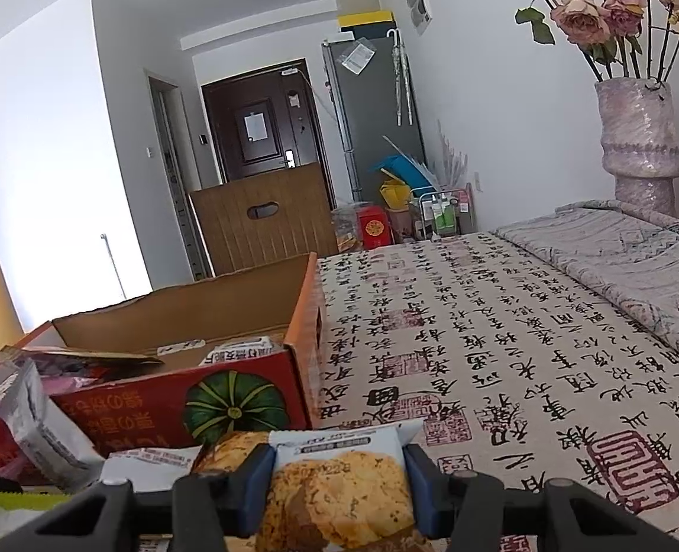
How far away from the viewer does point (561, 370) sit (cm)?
26 centimetres

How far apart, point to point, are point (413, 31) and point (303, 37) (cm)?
235 centimetres

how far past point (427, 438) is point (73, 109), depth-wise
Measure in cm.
222 centimetres

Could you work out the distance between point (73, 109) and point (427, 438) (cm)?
315 centimetres

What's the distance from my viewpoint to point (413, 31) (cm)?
238 centimetres

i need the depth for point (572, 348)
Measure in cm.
29 centimetres

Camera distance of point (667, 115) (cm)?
47 centimetres

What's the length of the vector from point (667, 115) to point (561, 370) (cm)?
49 centimetres

